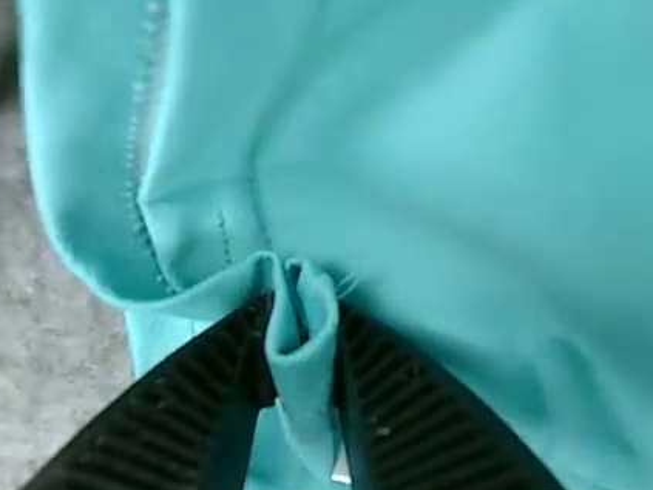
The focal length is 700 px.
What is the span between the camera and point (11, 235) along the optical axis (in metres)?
0.130

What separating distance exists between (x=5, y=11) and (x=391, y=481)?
0.095 m

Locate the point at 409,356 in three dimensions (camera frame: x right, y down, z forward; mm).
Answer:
(13, 17, 109)

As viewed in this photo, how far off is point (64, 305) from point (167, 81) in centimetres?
5.0

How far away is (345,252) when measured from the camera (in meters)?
0.125

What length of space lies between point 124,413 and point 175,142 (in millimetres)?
45

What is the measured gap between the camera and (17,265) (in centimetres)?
13.2

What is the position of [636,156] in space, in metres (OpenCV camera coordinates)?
(0.052, -0.015, 0.117)

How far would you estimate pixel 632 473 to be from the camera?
0.430ft

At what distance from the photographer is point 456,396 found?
0.329 ft

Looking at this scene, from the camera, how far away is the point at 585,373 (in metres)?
0.129

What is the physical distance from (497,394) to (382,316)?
26mm

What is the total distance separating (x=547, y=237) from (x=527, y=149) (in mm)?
16

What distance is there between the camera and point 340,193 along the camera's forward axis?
122 millimetres

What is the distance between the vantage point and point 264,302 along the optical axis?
0.405 ft

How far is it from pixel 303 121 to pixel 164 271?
1.44 inches

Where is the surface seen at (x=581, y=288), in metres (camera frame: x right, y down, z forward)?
(0.045, 0.008, 0.124)

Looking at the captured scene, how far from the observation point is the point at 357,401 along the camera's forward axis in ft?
0.333
